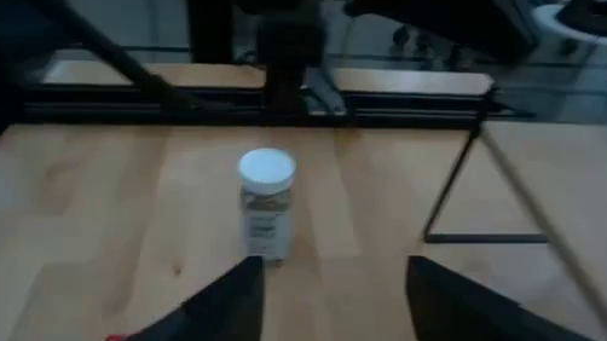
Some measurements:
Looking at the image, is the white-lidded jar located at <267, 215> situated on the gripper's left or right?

Left

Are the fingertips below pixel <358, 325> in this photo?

No

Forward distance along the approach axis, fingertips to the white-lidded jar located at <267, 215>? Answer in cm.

20.8cm

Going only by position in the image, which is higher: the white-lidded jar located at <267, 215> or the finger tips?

The white-lidded jar located at <267, 215>

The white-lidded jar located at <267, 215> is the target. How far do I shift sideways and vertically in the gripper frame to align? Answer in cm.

Left: 3.6cm, down: 6.8cm

